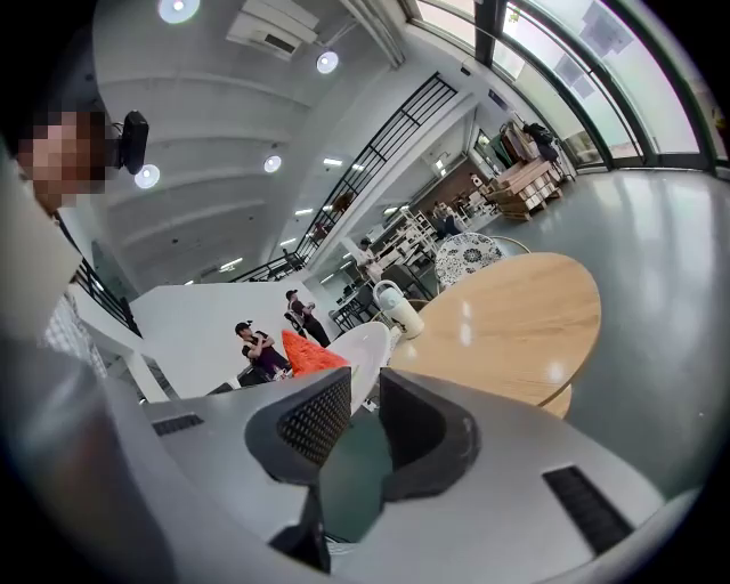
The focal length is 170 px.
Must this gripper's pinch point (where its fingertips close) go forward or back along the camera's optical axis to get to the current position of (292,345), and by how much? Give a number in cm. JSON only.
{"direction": "forward", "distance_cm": 3.2}

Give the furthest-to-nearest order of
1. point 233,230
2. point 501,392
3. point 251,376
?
point 233,230 → point 251,376 → point 501,392

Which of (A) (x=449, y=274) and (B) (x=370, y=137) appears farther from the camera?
(B) (x=370, y=137)

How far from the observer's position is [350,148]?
13.584 ft

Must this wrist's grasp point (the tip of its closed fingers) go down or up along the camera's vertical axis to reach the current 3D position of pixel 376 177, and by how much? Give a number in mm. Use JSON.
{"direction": "up", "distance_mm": 2934}

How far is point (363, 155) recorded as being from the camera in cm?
417.4

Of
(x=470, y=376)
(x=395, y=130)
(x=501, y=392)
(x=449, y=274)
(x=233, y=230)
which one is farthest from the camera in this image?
(x=233, y=230)

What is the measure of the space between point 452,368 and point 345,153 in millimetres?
5736

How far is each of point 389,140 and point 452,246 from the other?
14.591ft

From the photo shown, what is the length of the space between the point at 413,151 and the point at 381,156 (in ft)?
2.860

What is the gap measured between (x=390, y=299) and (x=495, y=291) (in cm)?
31.8

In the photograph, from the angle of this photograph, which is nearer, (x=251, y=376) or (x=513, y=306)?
(x=513, y=306)

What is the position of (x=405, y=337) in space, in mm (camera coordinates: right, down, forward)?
(138, 172, 570)

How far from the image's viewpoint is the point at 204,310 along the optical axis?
2.845m

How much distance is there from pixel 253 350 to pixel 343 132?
216.35 inches

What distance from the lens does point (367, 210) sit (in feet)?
15.538

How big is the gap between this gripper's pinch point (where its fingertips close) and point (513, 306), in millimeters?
419

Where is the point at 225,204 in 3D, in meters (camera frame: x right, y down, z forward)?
(-3.993, -2.349, 3.857)

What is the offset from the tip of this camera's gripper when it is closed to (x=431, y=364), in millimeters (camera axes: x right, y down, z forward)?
(168, 135, 276)

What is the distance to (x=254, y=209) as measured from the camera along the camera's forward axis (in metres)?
4.663

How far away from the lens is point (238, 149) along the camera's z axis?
2978 millimetres

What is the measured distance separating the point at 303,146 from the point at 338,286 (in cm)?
466.2

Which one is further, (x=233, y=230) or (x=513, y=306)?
(x=233, y=230)

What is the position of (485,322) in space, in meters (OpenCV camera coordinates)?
(0.292, 0.086, 0.367)

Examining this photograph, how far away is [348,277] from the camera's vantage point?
6.444m

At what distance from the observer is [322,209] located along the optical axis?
5.596 meters

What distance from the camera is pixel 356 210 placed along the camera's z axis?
4830mm
